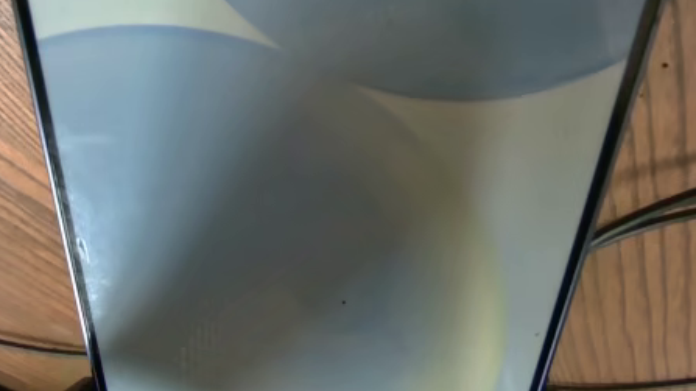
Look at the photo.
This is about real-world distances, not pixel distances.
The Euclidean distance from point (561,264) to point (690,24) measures 121 millimetres.
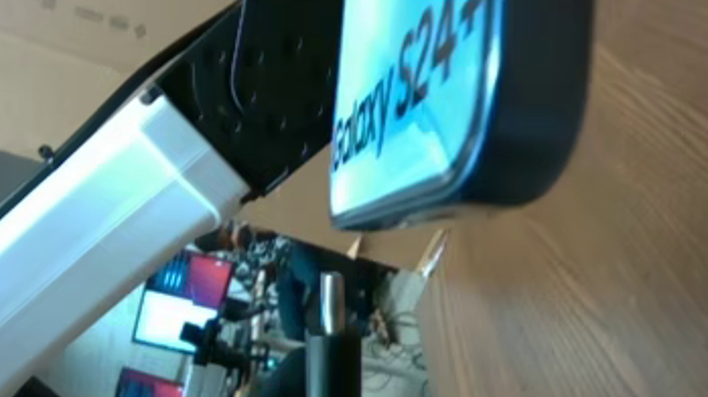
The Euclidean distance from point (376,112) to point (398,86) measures 11 millimetres.
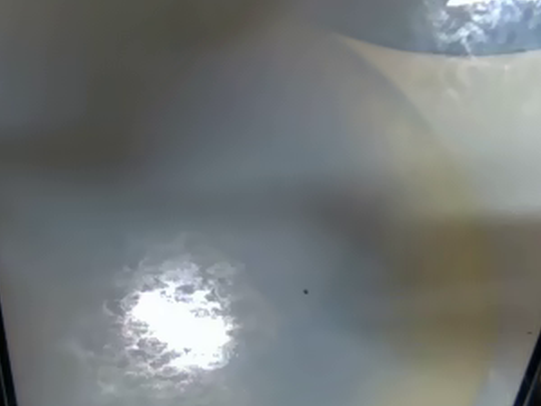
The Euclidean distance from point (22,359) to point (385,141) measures 63 millimetres.
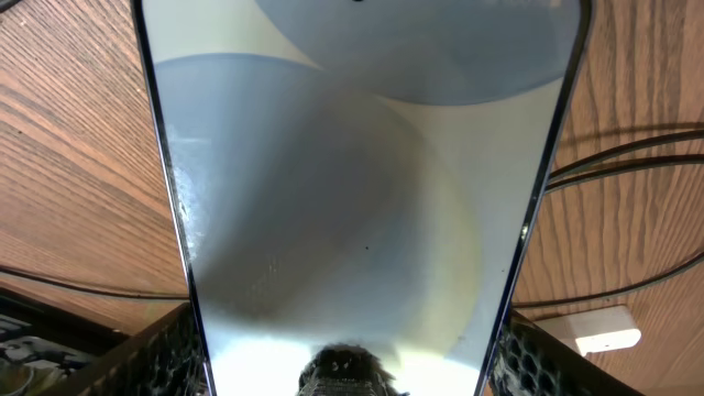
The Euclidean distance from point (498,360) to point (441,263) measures 35 millimetres.
